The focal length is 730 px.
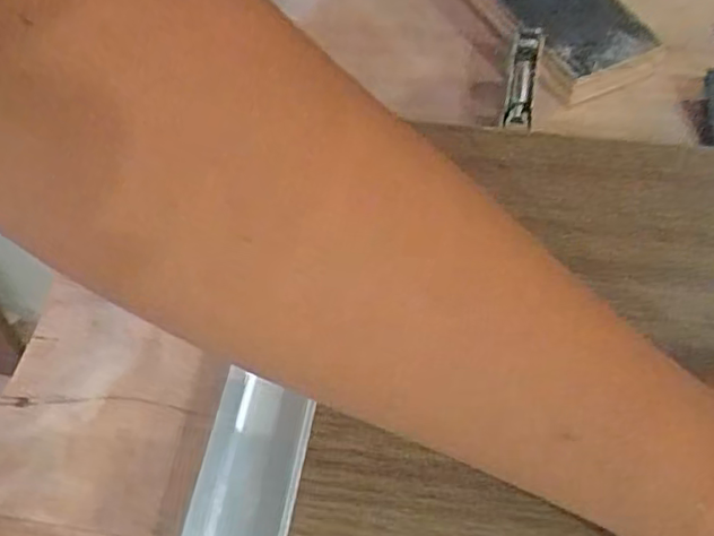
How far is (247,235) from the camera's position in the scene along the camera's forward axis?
166 mm

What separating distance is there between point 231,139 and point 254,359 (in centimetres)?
6.0

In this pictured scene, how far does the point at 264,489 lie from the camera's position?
10.78 inches

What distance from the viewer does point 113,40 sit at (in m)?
0.153

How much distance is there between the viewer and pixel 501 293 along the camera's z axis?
183 mm

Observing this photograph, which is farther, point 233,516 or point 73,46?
point 233,516

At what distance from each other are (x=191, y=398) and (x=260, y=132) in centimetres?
17.3

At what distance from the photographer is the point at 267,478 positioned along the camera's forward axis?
276 mm

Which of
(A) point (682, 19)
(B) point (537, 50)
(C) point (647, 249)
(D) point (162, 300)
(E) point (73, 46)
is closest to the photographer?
(E) point (73, 46)

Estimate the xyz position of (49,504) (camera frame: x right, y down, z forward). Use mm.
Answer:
(-120, 92, 283)

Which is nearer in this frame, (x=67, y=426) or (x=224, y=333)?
(x=224, y=333)

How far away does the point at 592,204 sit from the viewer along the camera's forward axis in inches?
12.38

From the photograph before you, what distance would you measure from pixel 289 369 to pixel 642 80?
0.955ft

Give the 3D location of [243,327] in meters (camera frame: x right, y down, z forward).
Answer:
(-0.028, 0.015, 0.181)

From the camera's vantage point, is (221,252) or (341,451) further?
(341,451)

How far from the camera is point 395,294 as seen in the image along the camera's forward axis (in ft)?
0.581

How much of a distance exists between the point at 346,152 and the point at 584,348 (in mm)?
81

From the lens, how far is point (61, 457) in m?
0.294

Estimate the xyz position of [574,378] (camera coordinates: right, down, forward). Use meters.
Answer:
(0.057, 0.029, 0.189)

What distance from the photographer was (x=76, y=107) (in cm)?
15.3

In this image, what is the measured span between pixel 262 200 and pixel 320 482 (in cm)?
13.1

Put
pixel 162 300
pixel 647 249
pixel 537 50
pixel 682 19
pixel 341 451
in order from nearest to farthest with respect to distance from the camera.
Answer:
pixel 162 300 < pixel 341 451 < pixel 647 249 < pixel 537 50 < pixel 682 19

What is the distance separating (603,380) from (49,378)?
0.234 m
